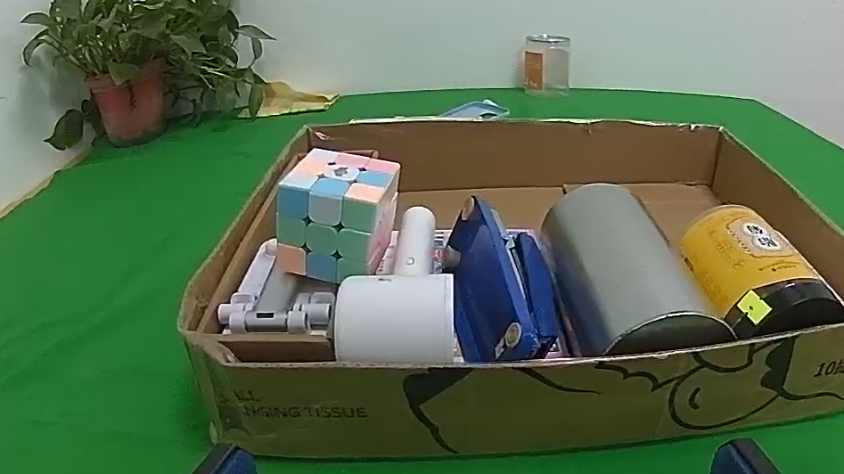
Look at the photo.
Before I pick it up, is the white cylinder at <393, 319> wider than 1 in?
yes

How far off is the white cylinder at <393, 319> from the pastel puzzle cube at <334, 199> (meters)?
I get 0.083 m.

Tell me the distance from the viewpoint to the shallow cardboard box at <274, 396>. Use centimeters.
It's 27.2 cm away.

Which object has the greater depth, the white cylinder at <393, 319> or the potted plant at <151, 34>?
I think the potted plant.

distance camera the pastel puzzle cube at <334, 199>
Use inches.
Maybe 11.8 in.

